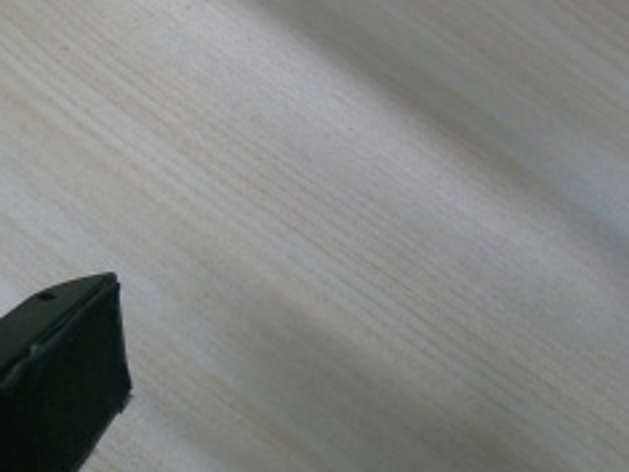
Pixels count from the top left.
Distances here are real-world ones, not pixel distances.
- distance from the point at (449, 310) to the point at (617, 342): 3.8 cm
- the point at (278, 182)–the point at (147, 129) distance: 3.4 cm
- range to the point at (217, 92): 14.2 cm
